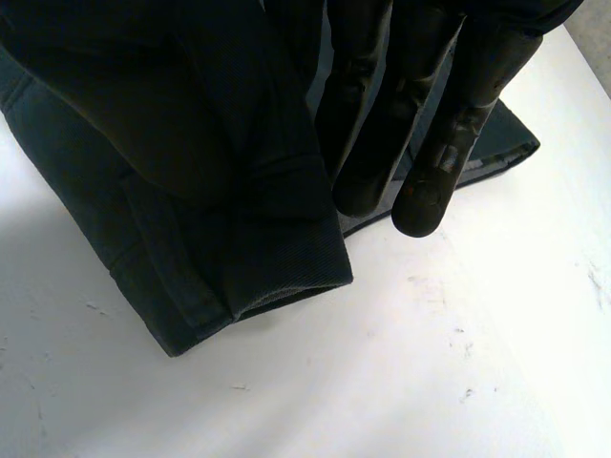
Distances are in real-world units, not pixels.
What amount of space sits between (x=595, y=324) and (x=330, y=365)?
0.27 meters

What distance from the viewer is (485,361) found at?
0.744 feet

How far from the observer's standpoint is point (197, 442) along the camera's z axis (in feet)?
0.45

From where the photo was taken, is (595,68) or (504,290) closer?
(504,290)

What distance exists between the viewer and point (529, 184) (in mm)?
331

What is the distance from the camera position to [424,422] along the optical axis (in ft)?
0.62

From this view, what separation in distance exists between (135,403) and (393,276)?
0.464 ft

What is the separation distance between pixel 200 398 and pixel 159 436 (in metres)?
0.02

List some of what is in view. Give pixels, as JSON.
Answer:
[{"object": "hemmed cloth", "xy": [240, 259]}]

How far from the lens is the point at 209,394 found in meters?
0.14

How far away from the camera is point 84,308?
13.4cm

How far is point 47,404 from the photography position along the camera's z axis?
0.12 meters

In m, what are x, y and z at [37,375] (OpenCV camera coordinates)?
(-0.087, 0.049, 0.122)

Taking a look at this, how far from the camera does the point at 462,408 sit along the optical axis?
20.5 cm

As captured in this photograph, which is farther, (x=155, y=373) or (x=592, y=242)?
(x=592, y=242)

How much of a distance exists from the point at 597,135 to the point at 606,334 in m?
0.29

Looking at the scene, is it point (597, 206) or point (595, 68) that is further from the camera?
point (595, 68)

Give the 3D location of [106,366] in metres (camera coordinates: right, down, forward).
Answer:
(-0.069, 0.050, 0.132)
